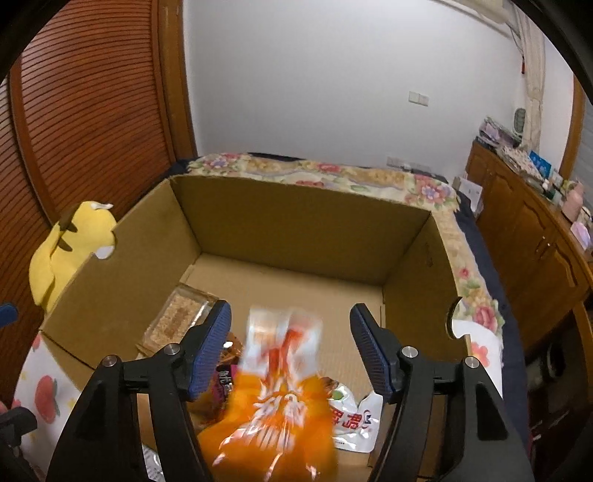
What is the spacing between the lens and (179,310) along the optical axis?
0.747ft

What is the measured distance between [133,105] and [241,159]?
64.3 cm

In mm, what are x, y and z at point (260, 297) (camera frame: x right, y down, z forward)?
(-36, 61, 268)

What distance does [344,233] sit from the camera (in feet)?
0.782

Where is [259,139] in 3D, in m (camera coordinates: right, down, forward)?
(-0.268, -0.933, 1.834)

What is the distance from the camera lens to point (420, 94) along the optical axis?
124.0 cm

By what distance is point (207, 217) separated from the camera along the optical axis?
0.890 feet

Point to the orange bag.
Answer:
(274, 404)

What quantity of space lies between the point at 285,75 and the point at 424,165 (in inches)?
53.68

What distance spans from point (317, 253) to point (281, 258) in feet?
0.160

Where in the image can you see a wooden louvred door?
[93, 111]

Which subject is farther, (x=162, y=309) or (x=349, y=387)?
(x=162, y=309)

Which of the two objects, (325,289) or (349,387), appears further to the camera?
(325,289)

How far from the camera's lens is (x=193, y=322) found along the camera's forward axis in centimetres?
21.9

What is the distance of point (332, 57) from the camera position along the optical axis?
122.3 cm

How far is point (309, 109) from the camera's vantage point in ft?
5.148

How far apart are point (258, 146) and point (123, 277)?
6.363 feet

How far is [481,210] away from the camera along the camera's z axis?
1255 mm

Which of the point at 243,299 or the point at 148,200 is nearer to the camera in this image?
the point at 148,200
